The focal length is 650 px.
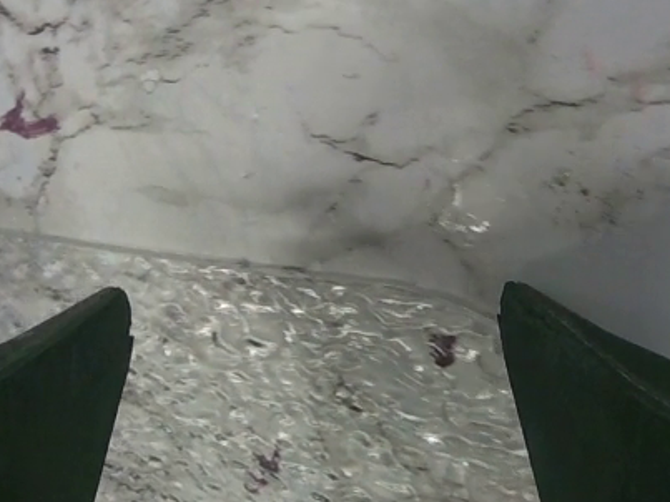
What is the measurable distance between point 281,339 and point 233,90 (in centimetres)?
7.1

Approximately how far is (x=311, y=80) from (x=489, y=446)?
0.338ft

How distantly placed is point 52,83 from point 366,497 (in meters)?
0.155

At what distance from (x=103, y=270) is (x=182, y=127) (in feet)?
0.209

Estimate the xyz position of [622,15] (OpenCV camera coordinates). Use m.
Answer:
(0.055, -0.045, 0.120)

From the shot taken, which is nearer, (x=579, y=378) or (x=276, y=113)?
(x=579, y=378)

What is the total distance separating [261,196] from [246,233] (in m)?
0.013

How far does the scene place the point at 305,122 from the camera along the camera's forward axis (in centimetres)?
16.0

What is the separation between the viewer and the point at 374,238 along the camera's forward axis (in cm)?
16.3

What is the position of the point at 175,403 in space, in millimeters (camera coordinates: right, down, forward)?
(-53, 51, 221)

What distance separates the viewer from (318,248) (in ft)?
0.563

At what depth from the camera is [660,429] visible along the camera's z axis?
7.6cm

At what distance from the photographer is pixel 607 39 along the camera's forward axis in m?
0.123

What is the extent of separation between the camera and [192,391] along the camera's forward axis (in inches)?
8.45

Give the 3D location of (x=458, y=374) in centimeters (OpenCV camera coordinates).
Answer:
(3.1, 3.1, 16.6)

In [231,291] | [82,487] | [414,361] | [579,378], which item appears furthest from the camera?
[231,291]

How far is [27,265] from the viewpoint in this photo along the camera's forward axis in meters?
0.231

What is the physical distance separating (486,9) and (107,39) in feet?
0.347

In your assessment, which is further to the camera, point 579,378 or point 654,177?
point 654,177

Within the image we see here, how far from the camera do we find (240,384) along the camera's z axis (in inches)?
8.01

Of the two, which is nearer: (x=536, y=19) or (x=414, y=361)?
(x=536, y=19)

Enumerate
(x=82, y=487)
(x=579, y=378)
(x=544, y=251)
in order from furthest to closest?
(x=544, y=251), (x=82, y=487), (x=579, y=378)

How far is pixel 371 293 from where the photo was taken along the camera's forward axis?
0.169 meters
